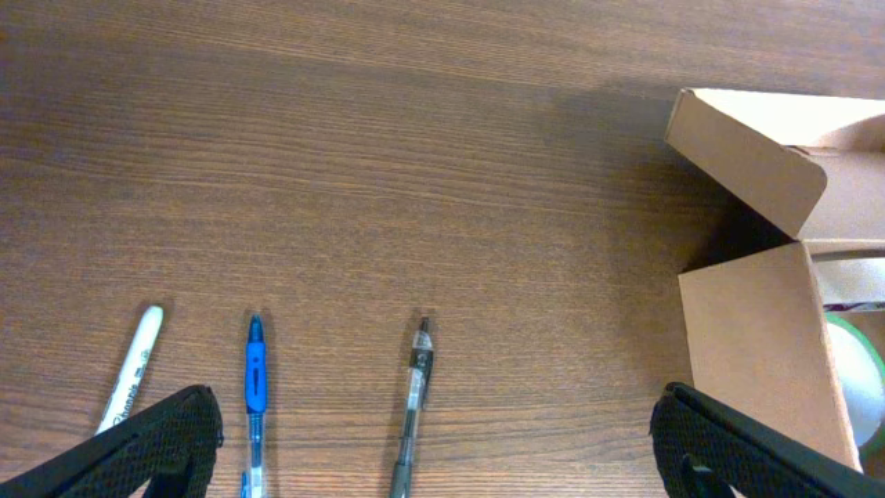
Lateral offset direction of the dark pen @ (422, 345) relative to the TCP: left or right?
left
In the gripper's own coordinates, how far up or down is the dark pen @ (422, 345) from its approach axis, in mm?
down by 108 mm
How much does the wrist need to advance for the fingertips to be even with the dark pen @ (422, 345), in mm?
about 160 mm
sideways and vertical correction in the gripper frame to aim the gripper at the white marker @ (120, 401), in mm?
left by 181 mm; down by 114 mm
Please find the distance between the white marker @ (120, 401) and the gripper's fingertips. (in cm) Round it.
about 24 cm
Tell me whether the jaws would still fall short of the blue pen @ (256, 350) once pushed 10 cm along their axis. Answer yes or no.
yes
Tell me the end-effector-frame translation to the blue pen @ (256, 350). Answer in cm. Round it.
left by 11 cm; down by 10 cm; forward by 14 cm
